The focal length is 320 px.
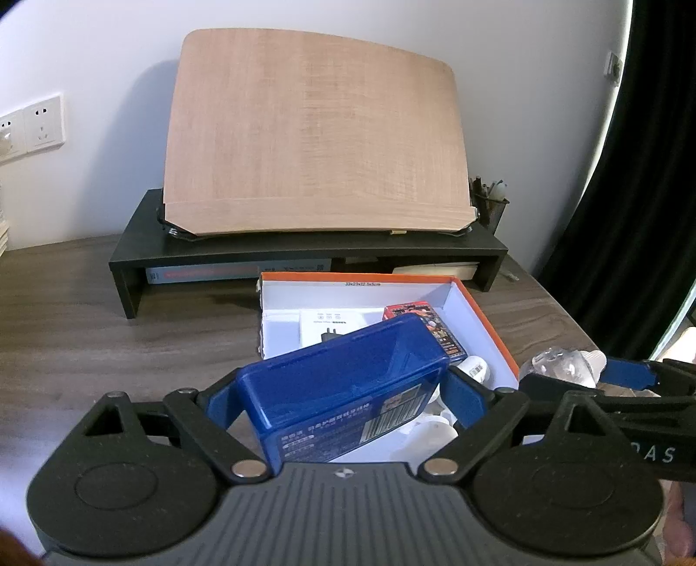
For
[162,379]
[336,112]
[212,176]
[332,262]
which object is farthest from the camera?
[332,262]

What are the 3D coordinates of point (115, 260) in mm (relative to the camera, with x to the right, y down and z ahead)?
(-226, -36, 258)

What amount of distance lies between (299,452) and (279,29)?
0.450 meters

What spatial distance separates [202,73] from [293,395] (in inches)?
14.77

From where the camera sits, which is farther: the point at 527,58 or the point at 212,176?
the point at 527,58

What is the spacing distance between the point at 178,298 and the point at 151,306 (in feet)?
0.112

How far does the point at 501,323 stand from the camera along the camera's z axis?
40.4 centimetres

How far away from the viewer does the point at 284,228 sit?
1.061 ft

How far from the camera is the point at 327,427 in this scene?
0.111 meters

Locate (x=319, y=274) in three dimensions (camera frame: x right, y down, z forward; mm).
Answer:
(-29, -23, 335)

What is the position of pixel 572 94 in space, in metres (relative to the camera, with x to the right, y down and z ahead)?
(0.519, -0.467, 0.501)

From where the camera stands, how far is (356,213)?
0.353 m

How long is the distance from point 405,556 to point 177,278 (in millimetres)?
388

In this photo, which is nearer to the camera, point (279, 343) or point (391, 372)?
point (391, 372)

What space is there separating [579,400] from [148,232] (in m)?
0.379

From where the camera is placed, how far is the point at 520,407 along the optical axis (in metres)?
0.084

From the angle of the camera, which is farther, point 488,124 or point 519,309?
point 488,124

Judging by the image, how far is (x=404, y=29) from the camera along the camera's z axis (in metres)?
0.370

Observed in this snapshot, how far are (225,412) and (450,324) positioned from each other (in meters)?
0.319

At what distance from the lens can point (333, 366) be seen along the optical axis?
119mm

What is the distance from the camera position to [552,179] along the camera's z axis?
648 millimetres

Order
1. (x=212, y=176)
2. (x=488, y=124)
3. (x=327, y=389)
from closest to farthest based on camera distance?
1. (x=327, y=389)
2. (x=212, y=176)
3. (x=488, y=124)

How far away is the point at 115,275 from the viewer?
26.4 centimetres
